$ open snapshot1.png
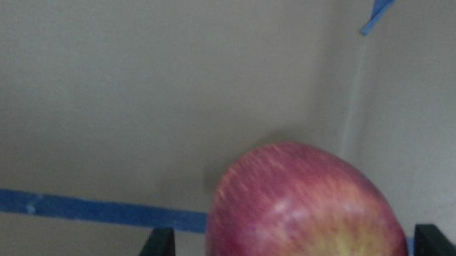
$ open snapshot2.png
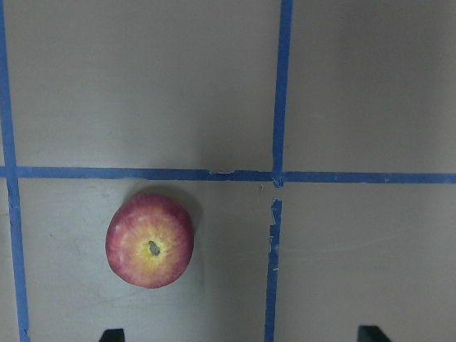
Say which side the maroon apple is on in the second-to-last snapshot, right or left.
Right.

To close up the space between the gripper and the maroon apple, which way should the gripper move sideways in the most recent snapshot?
Left.

